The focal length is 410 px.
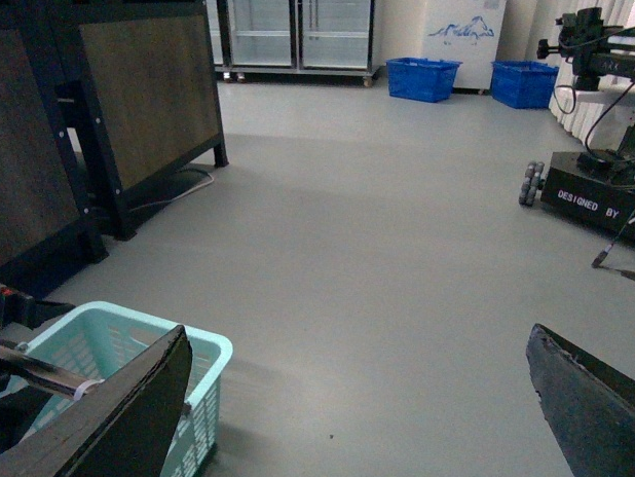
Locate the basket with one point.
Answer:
(141, 336)

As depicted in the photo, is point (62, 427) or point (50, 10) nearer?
point (62, 427)

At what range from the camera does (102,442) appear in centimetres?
6.6

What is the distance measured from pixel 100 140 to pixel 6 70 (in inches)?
10.40

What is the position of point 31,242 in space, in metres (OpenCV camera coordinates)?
(-0.659, 0.008, 0.931)

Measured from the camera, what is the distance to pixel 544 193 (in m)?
1.346

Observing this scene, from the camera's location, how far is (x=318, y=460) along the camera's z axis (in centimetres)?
63.6

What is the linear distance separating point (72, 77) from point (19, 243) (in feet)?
1.363

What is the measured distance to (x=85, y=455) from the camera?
6.2 centimetres

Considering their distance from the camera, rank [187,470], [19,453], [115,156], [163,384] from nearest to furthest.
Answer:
[19,453] < [163,384] < [187,470] < [115,156]

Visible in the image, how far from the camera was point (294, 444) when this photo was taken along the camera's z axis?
2.165 feet

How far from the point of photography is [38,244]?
95.0cm

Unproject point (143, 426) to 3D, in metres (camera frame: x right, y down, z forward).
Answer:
(-0.034, 0.036, 0.078)

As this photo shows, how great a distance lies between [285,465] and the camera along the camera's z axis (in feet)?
2.062

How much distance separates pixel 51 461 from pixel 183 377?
3.5 centimetres

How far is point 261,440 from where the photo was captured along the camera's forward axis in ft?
2.182

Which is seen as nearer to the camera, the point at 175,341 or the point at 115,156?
the point at 175,341

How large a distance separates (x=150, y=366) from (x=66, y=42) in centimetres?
115.1
